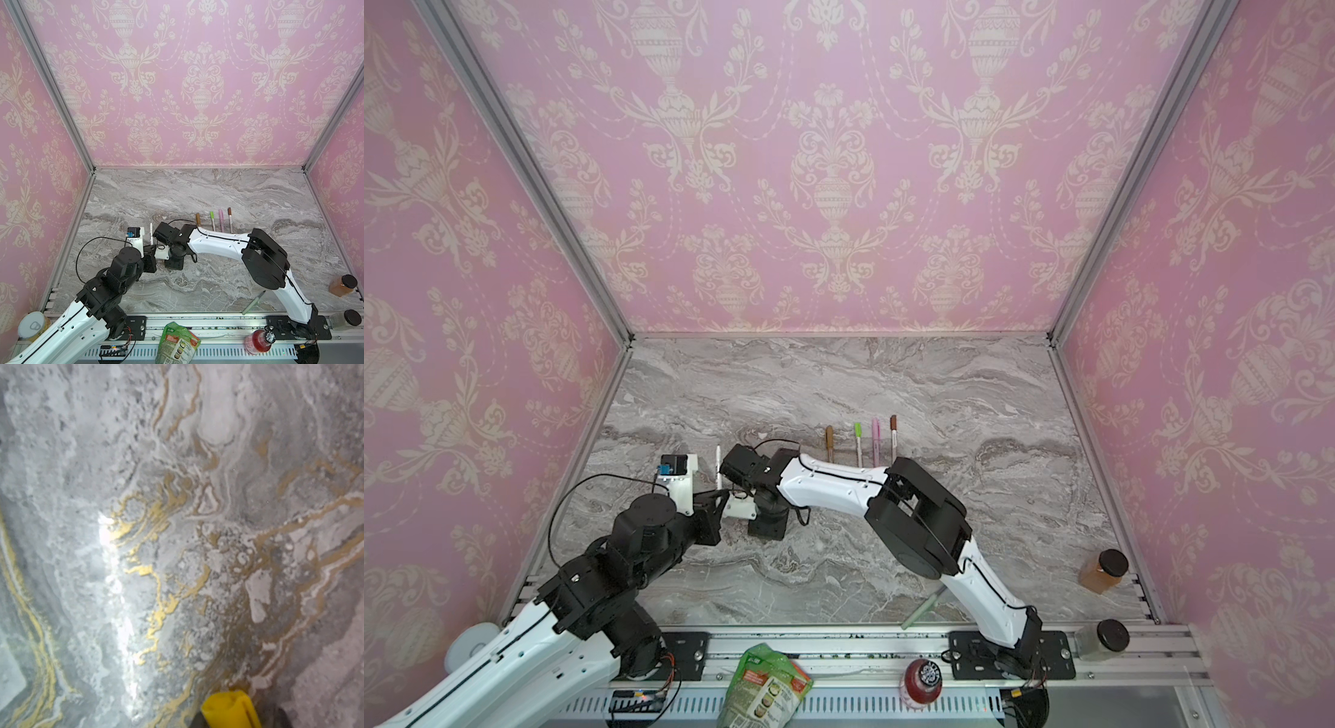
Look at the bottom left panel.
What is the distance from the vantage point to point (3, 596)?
4.07 inches

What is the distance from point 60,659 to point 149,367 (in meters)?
0.090

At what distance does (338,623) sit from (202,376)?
3.23 inches

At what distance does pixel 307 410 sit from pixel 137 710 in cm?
10.6

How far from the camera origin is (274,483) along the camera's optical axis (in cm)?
8.3

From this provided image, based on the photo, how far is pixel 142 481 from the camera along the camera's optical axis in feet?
0.298

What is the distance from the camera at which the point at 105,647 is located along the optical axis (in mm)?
99

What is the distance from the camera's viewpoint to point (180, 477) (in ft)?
0.290

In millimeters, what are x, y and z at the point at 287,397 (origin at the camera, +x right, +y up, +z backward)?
(31, 40, -80)

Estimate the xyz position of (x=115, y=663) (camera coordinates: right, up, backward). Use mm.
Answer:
(-21, -37, -98)

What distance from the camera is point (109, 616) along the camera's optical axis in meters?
0.097

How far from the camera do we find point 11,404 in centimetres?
9.6

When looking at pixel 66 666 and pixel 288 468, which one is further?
pixel 66 666

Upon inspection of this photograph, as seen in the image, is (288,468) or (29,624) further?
(29,624)

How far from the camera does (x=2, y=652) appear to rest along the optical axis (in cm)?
10.6

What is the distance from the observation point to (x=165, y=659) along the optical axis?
0.312 ft

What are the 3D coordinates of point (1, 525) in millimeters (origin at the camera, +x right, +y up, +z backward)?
(-54, 5, -101)

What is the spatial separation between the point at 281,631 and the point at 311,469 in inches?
1.92

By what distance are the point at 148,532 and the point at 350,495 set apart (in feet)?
0.207

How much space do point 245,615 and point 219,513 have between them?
32 mm

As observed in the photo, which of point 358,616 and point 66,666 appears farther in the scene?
point 66,666
